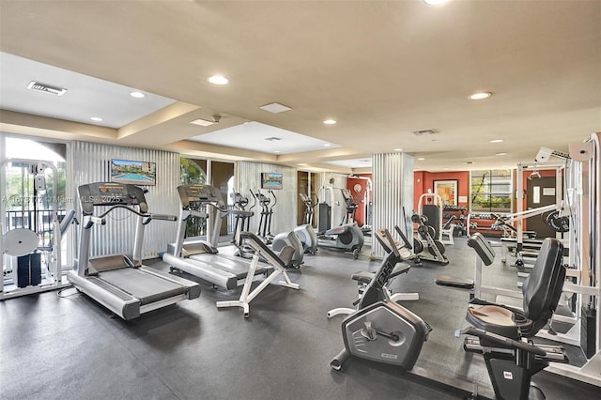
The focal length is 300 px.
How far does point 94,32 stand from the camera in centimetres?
176

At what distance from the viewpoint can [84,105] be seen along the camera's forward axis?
13.2ft

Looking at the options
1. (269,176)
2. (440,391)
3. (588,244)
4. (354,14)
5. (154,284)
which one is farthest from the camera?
(269,176)

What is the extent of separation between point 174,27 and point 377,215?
595 centimetres

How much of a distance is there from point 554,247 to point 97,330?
4.13 m

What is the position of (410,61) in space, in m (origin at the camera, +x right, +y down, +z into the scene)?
(0.78, -0.98, 2.11)

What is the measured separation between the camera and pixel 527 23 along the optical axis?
1594 mm

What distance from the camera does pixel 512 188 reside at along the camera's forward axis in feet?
34.7

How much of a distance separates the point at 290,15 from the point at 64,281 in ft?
17.4

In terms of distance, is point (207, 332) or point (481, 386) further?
point (207, 332)

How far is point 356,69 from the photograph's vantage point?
2.24m

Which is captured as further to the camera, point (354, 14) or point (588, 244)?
point (588, 244)

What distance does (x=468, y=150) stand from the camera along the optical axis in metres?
6.20

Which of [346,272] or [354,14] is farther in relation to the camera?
[346,272]

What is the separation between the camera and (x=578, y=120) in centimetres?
367

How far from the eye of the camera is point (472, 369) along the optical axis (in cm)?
245

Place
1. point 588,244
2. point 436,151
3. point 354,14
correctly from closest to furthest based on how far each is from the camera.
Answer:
point 354,14, point 588,244, point 436,151

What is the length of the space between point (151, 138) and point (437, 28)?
16.2 feet

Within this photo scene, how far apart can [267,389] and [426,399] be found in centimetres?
113

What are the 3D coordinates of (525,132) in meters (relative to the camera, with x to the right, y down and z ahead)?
(3.33, -0.99, 4.40)

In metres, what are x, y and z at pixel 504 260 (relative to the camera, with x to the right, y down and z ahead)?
(4.37, 1.30, 6.38)

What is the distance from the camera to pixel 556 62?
6.77 feet

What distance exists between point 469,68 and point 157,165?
6274 millimetres
